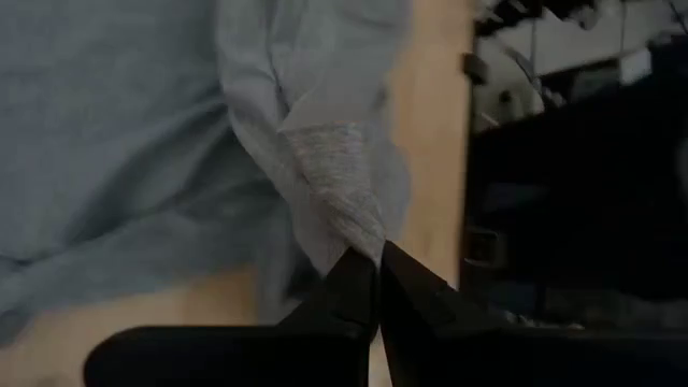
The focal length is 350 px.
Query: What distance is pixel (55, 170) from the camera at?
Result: 0.206 m
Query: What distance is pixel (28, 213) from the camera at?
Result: 0.196 m
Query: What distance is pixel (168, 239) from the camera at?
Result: 0.241 m
